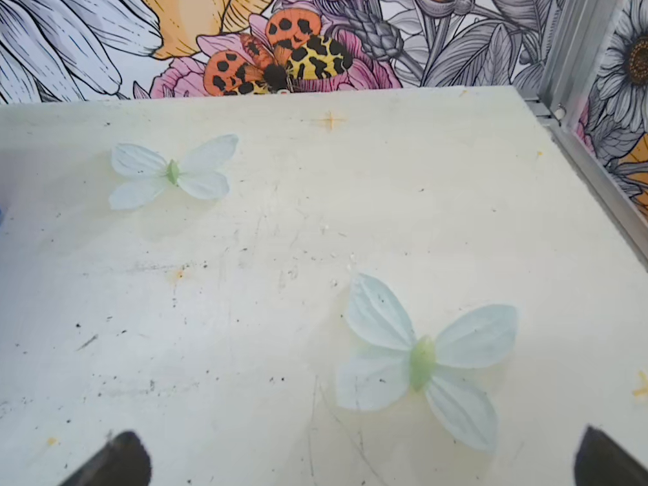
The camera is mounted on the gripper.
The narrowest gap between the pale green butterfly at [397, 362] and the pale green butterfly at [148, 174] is 13.2 cm.
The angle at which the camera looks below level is 48 degrees.
